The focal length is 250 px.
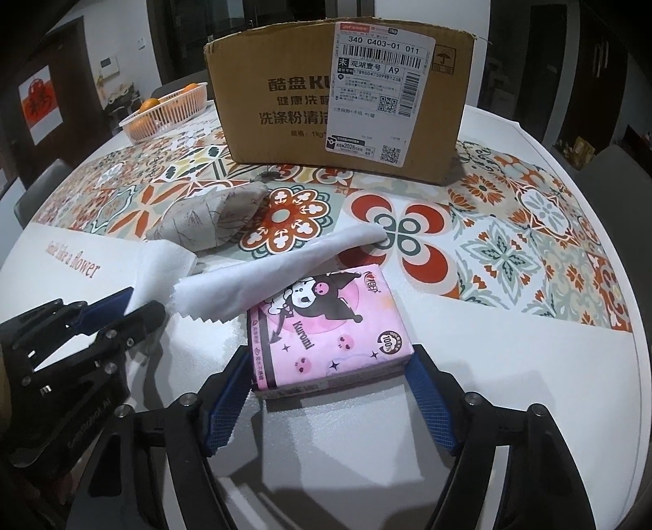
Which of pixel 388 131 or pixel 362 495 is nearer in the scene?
pixel 362 495

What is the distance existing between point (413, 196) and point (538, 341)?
0.155 meters

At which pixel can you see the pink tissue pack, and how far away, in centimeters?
(326, 326), 10.7 centimeters

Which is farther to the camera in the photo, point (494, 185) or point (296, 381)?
point (494, 185)

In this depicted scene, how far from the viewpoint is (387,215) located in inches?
7.46

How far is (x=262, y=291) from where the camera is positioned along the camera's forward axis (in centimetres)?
11.4

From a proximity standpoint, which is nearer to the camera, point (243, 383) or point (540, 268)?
point (243, 383)

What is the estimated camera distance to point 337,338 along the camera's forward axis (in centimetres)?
10.4

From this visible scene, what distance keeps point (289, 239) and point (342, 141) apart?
0.107 meters

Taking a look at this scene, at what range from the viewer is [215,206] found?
14.9 centimetres

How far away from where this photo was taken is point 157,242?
0.139 m

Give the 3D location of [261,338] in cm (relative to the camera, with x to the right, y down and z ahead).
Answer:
(-3.0, 2.5, 10.5)

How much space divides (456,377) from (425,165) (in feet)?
0.581

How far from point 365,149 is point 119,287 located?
24.9 cm

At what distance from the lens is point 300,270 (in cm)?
12.4

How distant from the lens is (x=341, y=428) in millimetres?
106

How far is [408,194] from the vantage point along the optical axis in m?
0.205

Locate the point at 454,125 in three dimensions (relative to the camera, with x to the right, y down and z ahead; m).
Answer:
(0.102, -0.126, 0.157)
